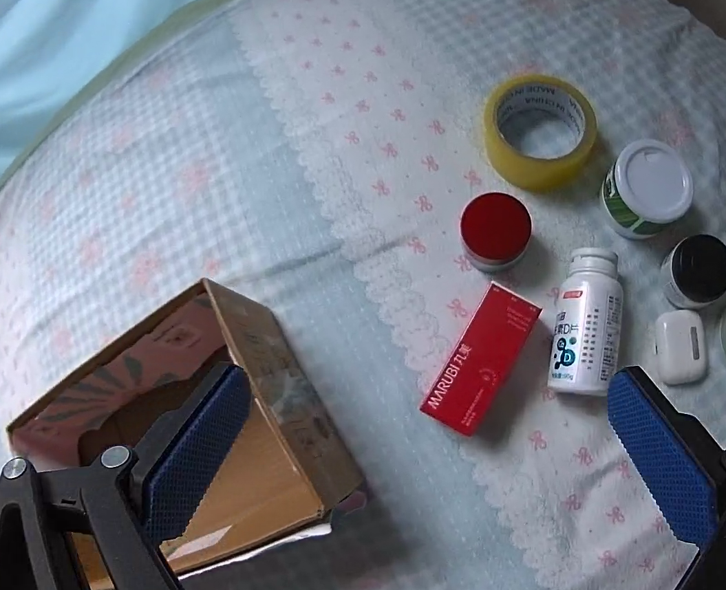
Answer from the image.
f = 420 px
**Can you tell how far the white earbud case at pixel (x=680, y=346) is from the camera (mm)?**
~251 millimetres

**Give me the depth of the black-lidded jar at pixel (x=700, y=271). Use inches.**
~9 inches

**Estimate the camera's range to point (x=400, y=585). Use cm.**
~28 centimetres

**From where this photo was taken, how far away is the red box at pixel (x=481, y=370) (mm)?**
~271 millimetres

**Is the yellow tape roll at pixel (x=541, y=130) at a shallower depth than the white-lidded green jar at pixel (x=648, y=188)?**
no

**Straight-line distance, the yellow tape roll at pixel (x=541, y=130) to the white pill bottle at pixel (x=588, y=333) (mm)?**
~191 millimetres

